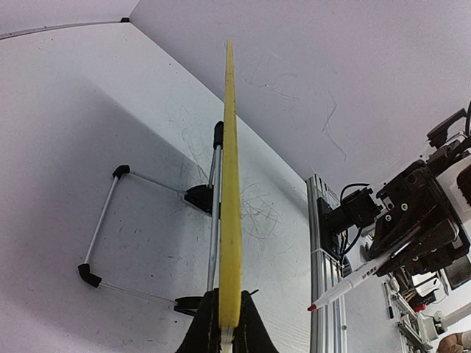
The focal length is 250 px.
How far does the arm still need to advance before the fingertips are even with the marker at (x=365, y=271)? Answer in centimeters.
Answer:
3.7 centimeters
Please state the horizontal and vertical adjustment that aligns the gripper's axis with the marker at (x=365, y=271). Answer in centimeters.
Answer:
Right by 9.0 centimeters and down by 3.4 centimeters
